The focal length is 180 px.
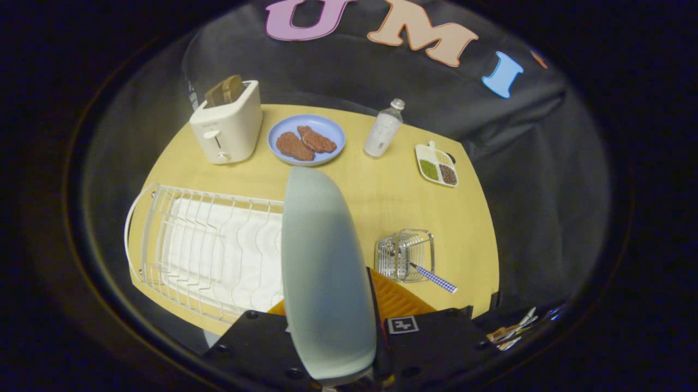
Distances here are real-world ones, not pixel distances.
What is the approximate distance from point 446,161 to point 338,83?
553 mm

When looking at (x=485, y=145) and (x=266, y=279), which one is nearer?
(x=266, y=279)

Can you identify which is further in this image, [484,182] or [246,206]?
[484,182]

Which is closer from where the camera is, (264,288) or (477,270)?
(264,288)

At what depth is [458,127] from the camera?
70.7 centimetres

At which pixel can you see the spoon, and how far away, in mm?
[433, 278], 246 mm

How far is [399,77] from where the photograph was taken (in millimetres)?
519

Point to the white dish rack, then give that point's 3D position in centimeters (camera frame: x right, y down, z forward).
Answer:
(207,250), at (-29.0, 10.8, 25.5)

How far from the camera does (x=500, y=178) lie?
867mm

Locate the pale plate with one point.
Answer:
(324, 267)

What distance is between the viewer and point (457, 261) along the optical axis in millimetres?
418

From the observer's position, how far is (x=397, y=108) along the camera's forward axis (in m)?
0.35

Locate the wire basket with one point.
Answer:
[407, 253]

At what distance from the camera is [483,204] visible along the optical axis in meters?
0.56

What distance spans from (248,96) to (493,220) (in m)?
1.39

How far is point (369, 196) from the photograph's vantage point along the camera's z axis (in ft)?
1.43

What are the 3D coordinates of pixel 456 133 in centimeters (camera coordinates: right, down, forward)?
(54.0, -42.0, 74.6)

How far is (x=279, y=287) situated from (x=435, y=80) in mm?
925

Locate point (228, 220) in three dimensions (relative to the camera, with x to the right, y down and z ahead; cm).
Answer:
(-25.1, 3.9, 29.7)

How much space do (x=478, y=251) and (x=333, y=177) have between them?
52.2 cm

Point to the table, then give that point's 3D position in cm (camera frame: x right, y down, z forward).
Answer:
(381, 196), at (7.4, -1.9, 44.4)

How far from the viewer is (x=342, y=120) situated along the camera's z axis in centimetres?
54.5
